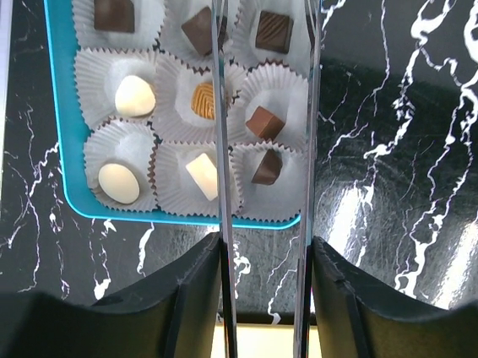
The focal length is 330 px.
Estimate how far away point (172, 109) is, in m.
0.260
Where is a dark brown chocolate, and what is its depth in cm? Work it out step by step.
Position in the image: (268, 170)
Opposite edges: (262, 184), (277, 153)
Size in the image = sqrt((277 - 262)^2 + (184 - 153)^2) = 34 px
Actual size: about 2.7 cm
Distance = focal length * actual size / size in the image = 330 * 2.7 / 34 = 26.2 cm
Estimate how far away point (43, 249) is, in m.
0.324
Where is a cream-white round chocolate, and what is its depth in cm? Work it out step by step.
Position in the image: (119, 184)
Opposite edges: (102, 166), (135, 199)
Size in the image = sqrt((135 - 102)^2 + (199 - 166)^2) = 47 px
Actual size: about 4.0 cm
Distance = focal length * actual size / size in the image = 330 * 4.0 / 47 = 28.1 cm
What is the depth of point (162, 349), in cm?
6.7
